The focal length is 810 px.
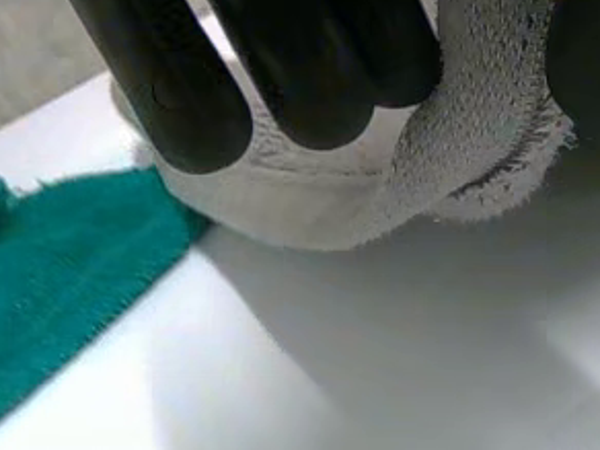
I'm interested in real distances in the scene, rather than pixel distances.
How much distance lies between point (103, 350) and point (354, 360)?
0.106 meters

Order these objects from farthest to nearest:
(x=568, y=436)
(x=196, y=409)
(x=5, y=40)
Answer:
1. (x=5, y=40)
2. (x=196, y=409)
3. (x=568, y=436)

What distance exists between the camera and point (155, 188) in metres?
0.363

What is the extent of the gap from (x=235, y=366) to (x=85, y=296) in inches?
3.61

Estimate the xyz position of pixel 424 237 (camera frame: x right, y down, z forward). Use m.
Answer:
(0.040, 0.004, 0.259)

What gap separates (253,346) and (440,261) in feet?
0.214

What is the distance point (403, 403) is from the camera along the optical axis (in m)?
0.212

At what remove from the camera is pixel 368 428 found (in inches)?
8.38

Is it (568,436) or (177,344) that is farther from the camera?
(177,344)

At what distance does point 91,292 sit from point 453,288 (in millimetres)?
154

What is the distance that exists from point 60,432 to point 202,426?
0.180 ft

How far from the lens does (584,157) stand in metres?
0.248

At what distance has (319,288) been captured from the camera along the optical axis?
26.7cm

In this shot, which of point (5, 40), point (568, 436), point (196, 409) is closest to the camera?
point (568, 436)

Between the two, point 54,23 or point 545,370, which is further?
point 54,23

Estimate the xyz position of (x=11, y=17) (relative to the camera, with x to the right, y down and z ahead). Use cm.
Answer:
(-22.5, -16.5, 65.9)

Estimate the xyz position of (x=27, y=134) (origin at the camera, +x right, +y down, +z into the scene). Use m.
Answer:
(-0.204, -0.070, 0.641)

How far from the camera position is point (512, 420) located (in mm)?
191

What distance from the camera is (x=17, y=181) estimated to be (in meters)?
0.549

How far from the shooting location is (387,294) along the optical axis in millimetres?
247

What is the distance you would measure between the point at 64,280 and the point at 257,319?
0.326ft

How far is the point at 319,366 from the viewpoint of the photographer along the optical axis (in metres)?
0.240
